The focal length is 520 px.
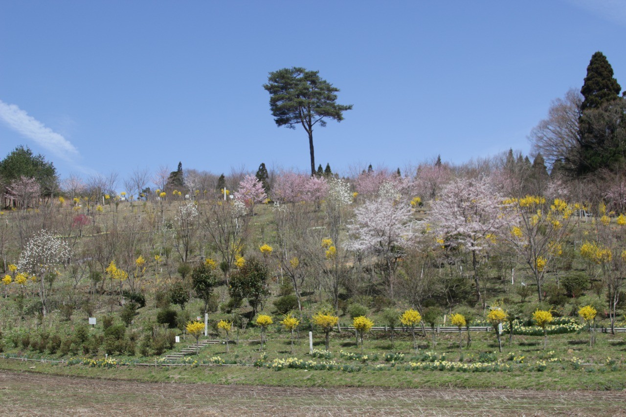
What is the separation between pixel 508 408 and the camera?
36.3 feet

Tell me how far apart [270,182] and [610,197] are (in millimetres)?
33542

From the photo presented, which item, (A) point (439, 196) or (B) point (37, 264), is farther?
(A) point (439, 196)

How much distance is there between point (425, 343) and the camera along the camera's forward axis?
18.7m

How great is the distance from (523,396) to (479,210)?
15.2 metres

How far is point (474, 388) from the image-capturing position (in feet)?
42.0

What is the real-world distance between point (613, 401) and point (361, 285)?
54.7ft

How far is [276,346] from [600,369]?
10.7 m

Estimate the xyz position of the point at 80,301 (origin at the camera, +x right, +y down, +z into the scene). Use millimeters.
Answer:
(-12209, 4914, 27219)

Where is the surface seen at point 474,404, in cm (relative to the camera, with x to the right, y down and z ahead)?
(360, 438, 1155)

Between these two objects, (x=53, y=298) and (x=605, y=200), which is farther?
(x=605, y=200)

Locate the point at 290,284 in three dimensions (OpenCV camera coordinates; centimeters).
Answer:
(-124, 424, 2873)

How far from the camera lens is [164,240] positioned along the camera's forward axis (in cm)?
3456

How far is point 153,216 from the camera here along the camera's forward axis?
40406mm

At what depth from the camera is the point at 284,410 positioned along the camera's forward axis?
39.0 ft

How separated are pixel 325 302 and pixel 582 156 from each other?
2956cm

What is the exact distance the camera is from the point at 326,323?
58.7 feet

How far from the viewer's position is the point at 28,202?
4981 centimetres

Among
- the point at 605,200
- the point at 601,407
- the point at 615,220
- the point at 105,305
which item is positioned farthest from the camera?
the point at 605,200

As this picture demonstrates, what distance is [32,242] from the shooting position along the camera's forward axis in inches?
1096

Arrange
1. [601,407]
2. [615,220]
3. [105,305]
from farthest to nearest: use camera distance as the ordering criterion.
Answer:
[615,220] → [105,305] → [601,407]

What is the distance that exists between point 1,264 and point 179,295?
19.3 m

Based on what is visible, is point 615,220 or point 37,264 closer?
point 37,264
